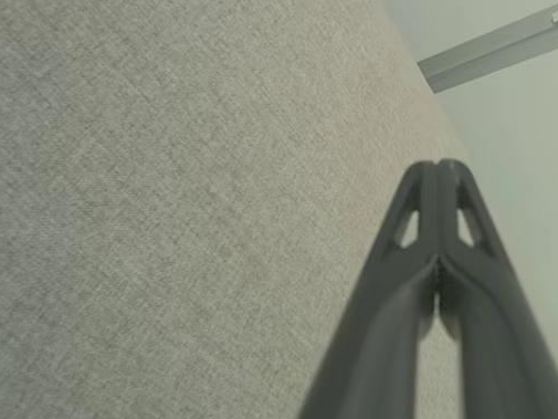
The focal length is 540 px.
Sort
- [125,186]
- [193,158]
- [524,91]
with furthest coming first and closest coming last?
[524,91] → [193,158] → [125,186]

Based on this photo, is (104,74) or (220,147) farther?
(220,147)

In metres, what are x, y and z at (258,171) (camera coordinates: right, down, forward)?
(-0.008, -0.017, 0.244)

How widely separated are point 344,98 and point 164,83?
0.417ft

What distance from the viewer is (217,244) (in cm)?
22.0

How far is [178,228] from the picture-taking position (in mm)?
209

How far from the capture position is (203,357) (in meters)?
0.207

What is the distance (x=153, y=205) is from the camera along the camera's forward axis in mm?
203

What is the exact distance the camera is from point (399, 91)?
388mm

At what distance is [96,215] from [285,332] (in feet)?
0.297

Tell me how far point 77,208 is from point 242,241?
66 mm

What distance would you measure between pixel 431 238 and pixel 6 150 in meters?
0.137

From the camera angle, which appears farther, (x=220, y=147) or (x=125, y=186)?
(x=220, y=147)

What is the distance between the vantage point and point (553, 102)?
29.65 inches

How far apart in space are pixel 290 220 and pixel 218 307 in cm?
5.5

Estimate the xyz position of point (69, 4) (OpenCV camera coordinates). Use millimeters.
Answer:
(-69, -69, 197)

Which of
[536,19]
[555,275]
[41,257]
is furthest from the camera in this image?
[555,275]

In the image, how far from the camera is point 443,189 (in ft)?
0.284

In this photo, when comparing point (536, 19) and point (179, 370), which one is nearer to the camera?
point (179, 370)

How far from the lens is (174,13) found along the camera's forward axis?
23.0 centimetres

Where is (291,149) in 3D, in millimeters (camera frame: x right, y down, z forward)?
(6, -29, 265)

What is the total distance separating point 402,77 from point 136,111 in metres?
0.257

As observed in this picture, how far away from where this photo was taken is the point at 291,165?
262mm
